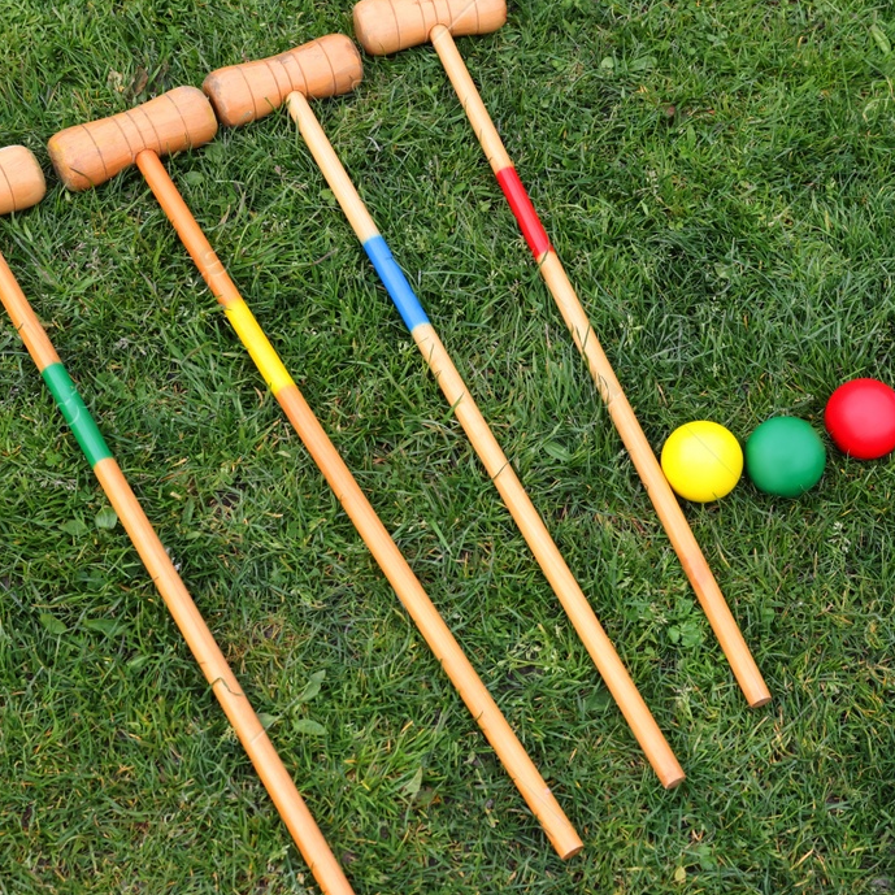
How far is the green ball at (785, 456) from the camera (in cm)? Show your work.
Edge pixels: (785, 415), (785, 496)
Physical size ~ 18.3 cm
Apparent size = 496 - 415 = 81 px
Focal length ~ 1350 px
Distance = focal length * physical size / apparent size = 1350 * 18.3 / 81 = 305.0 cm
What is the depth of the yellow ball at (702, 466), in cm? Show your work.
Edge pixels: (660, 461), (743, 461)
Physical size ~ 18.7 cm
Apparent size = 743 - 660 = 83 px
Distance = focal length * physical size / apparent size = 1350 * 18.7 / 83 = 304.2 cm
